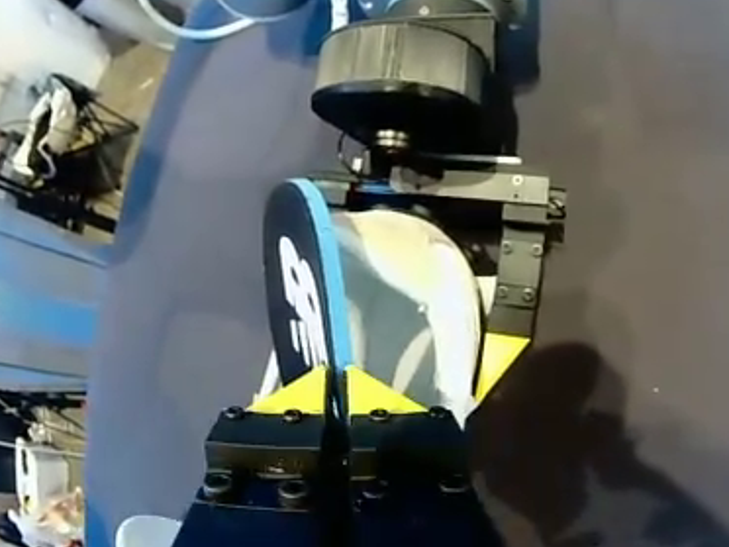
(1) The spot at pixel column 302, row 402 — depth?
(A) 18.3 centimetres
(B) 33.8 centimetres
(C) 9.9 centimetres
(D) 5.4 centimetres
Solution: (C)
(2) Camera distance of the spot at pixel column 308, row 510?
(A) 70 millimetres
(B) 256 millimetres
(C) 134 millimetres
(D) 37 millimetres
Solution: (A)
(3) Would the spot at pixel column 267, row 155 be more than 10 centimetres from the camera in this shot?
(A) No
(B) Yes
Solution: (B)
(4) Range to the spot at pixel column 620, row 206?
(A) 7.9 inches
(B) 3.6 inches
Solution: (A)
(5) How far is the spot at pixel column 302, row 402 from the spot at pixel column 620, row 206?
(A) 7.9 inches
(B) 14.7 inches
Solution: (A)
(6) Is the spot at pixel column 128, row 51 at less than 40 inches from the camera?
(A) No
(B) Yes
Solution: (A)
